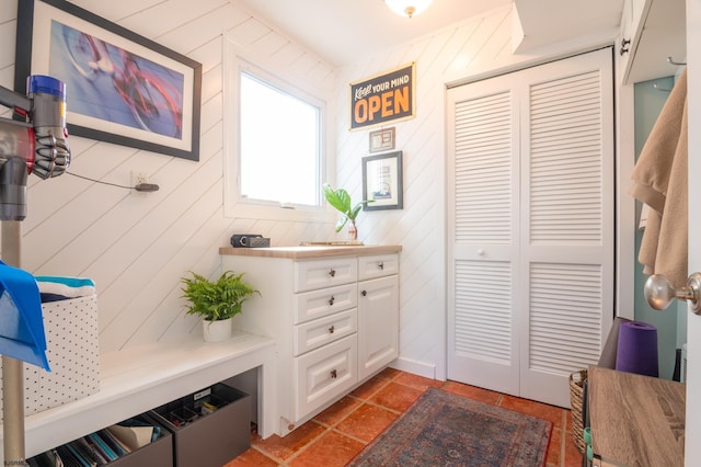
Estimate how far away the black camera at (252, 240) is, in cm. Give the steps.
Opposite edges: (230, 240), (270, 240)
True size ≈ 23.9 cm
Size in pixels = 270 - 230 = 40 px
Focal length ≈ 320 px
Distance from the camera = focal length × true size / size in pixels = 320 × 23.9 / 40 = 191.2 cm
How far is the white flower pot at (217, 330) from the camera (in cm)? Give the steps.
Opposite edges: (202, 330), (232, 330)
True size ≈ 15.0 cm
Size in pixels = 232 - 202 = 30 px
Distance from the camera = focal length × true size / size in pixels = 320 × 15.0 / 30 = 160.0 cm
